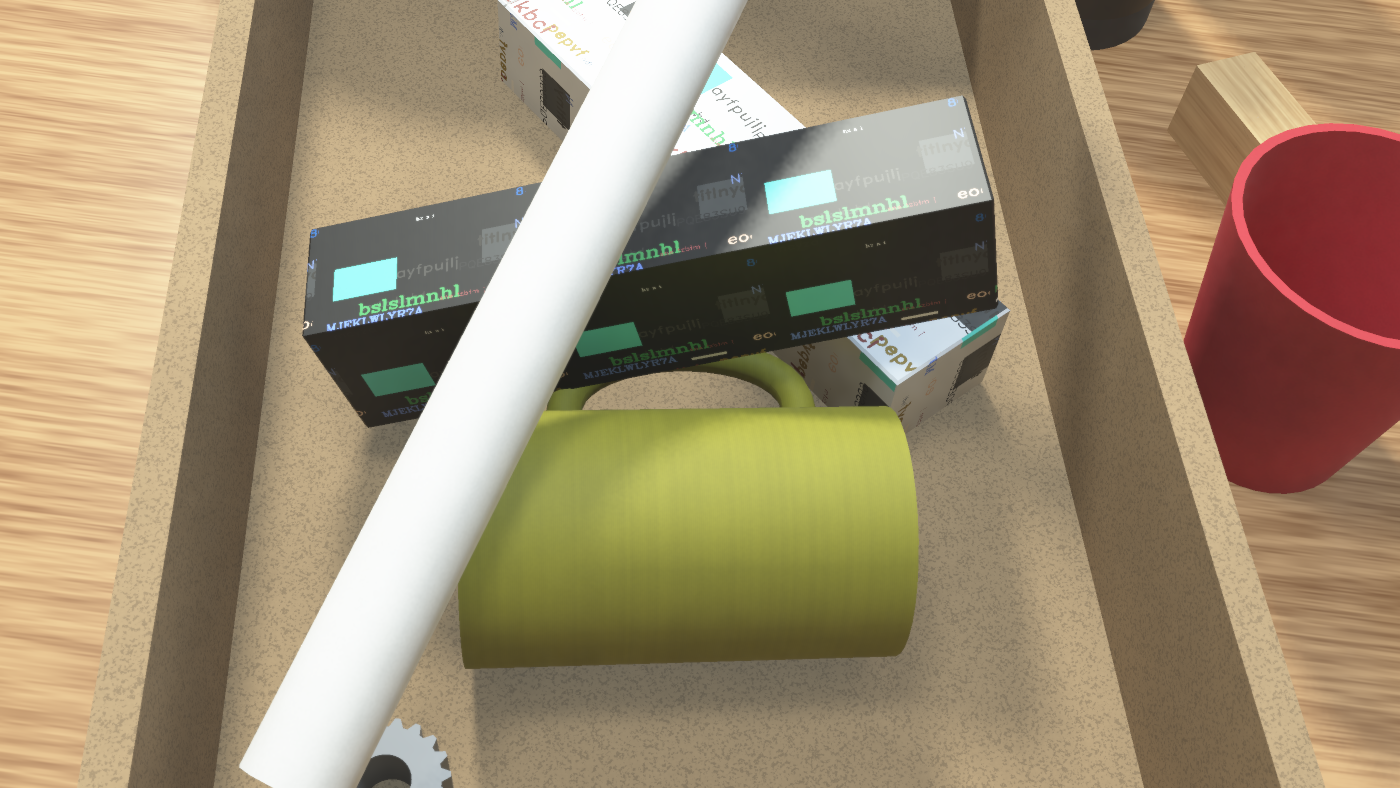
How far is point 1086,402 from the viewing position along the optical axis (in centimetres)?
42.8

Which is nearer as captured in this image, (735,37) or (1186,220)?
(1186,220)

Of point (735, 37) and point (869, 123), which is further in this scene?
point (735, 37)

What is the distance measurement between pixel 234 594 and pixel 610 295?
0.131 meters

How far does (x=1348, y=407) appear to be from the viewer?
0.399 m

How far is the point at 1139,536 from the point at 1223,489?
36 mm

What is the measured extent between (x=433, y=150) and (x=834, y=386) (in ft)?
0.543

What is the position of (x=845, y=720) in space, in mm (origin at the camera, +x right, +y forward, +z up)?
(39, 394, -87)

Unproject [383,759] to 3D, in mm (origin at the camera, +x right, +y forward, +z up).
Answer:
(-78, 364, -90)

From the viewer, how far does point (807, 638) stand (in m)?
0.366

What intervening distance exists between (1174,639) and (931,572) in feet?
0.247

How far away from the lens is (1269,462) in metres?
0.434

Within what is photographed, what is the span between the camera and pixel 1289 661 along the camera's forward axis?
0.417 metres

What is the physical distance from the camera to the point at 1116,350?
40.4 centimetres

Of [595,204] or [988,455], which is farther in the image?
[988,455]

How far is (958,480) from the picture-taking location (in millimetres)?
441

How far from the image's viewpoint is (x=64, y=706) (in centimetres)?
38.3
